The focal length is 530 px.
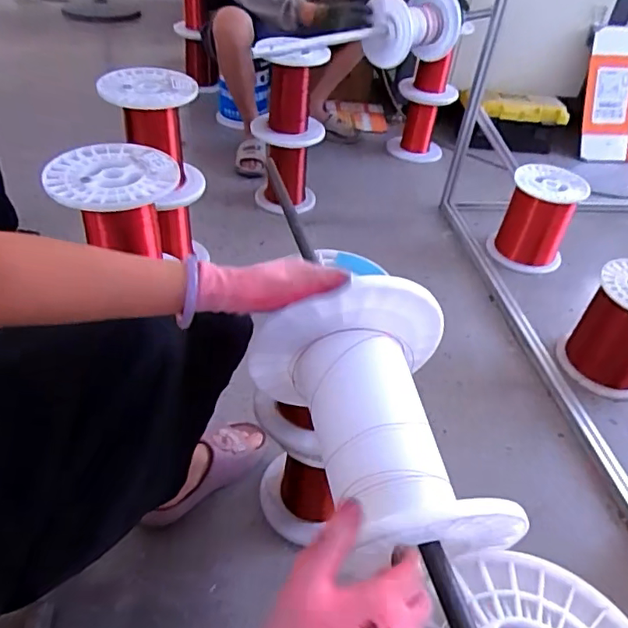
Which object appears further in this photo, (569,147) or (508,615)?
(569,147)

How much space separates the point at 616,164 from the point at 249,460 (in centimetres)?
188.0

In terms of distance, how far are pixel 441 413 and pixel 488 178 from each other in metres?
1.113

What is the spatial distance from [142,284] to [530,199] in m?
1.221

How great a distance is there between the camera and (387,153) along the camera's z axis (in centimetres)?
203.7

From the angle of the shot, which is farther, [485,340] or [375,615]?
[485,340]

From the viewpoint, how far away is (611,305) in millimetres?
1102

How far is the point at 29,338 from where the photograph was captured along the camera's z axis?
53.1cm

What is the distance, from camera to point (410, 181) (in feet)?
6.063

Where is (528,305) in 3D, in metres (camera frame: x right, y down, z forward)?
(0.555, -0.021, 1.379)

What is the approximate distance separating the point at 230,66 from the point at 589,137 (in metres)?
1.404

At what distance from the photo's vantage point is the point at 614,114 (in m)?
2.105

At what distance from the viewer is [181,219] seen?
1322 millimetres

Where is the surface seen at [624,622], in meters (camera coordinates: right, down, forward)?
(0.235, 0.233, 0.404)

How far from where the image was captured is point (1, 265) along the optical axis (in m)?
0.421

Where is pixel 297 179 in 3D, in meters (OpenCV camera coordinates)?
(-0.049, -0.395, 1.567)

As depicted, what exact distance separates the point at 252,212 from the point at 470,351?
786 millimetres

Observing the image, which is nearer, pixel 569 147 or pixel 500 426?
pixel 500 426

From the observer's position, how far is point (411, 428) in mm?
476

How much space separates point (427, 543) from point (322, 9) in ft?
5.527

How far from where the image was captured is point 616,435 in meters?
1.118

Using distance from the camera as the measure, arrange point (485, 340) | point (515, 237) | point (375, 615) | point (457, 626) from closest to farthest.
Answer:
point (375, 615)
point (457, 626)
point (485, 340)
point (515, 237)

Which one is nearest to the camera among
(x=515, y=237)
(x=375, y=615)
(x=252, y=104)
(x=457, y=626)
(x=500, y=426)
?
(x=375, y=615)
